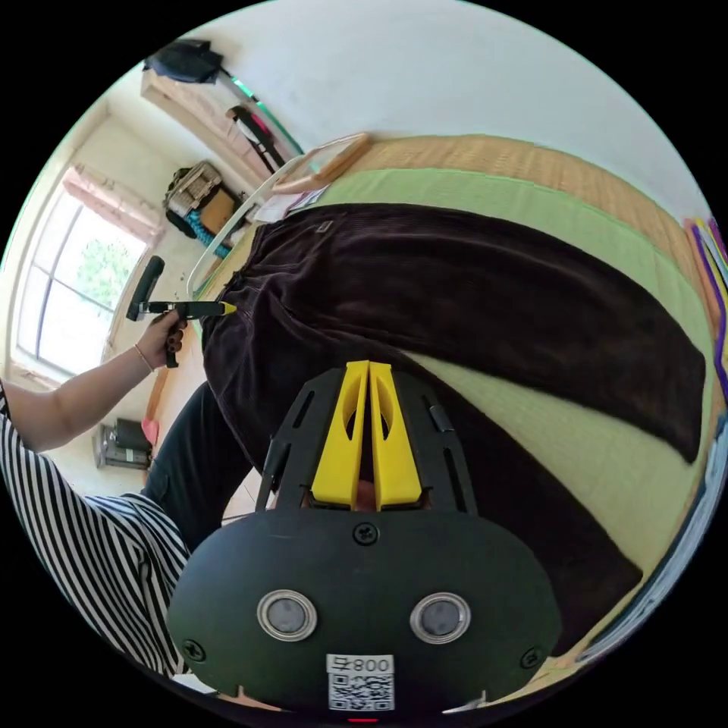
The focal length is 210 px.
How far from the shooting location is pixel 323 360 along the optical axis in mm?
292

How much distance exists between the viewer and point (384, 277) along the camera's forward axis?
1.073 feet

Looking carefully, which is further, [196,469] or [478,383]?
[196,469]

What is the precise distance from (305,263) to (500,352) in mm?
411

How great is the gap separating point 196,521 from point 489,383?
59.3 cm

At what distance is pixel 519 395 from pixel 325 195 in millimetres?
768

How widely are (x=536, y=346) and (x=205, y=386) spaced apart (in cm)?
65.6

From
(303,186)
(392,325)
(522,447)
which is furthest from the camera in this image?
(303,186)

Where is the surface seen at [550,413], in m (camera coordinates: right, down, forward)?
(0.206, 0.047, 0.175)

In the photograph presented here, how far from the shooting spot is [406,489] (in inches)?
2.42

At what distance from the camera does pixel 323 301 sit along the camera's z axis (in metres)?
0.366

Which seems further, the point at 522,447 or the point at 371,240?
the point at 371,240

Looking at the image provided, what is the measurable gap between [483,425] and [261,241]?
72.4 centimetres

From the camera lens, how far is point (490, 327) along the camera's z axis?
23.2 centimetres

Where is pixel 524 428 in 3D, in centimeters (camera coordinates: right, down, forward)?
(17.5, 6.2, 18.4)

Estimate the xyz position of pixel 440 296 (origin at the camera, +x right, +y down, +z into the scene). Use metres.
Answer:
(0.110, -0.104, 0.274)

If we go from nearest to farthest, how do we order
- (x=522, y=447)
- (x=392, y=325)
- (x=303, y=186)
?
(x=522, y=447), (x=392, y=325), (x=303, y=186)

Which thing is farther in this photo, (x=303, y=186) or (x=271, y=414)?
(x=303, y=186)

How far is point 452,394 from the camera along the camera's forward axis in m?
0.225

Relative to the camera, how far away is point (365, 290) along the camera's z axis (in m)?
0.336

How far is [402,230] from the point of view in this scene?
348 millimetres

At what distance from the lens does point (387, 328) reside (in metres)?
0.296

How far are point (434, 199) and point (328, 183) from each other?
1.544 ft
